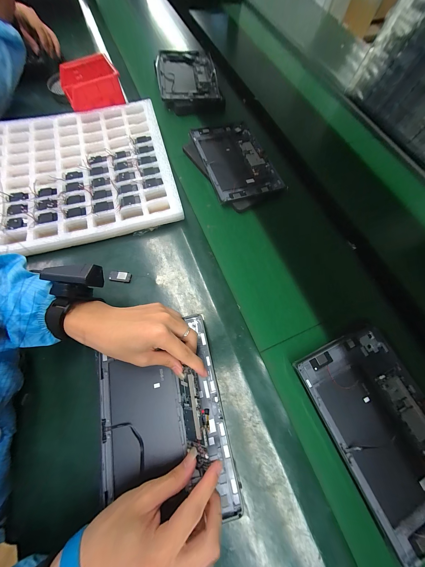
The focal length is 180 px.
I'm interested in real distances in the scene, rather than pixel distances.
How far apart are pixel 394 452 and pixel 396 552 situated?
4.17 inches

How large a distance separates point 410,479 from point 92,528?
410mm

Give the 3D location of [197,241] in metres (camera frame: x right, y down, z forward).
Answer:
(-0.032, -0.089, 0.391)

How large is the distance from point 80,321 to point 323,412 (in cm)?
36.9

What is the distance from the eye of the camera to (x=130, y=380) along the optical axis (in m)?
0.28

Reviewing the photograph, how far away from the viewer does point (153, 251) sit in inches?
15.08

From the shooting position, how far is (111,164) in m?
0.43

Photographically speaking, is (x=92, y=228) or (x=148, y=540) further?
(x=92, y=228)

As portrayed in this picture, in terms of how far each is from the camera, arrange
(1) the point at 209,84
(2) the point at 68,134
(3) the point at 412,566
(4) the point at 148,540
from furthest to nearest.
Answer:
1. (1) the point at 209,84
2. (2) the point at 68,134
3. (3) the point at 412,566
4. (4) the point at 148,540

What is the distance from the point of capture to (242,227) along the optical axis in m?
0.42

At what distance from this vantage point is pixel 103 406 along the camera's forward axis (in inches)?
10.46

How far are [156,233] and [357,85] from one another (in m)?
0.88

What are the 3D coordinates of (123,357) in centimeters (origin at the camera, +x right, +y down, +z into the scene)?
(-11.2, 9.4, 23.4)

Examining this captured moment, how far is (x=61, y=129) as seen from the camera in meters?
0.47

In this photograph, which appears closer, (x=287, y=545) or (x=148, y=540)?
(x=148, y=540)

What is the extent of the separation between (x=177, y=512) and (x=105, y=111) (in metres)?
0.82

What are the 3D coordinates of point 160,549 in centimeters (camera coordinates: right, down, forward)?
(-4.8, 24.4, 16.9)

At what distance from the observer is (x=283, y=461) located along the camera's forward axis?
0.27 meters

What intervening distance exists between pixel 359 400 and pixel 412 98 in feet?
2.66

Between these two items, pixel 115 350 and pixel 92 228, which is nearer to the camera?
pixel 115 350

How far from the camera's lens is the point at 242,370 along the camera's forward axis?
1.005ft

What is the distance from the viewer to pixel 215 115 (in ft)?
2.03

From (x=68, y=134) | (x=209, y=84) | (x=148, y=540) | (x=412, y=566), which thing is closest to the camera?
(x=148, y=540)
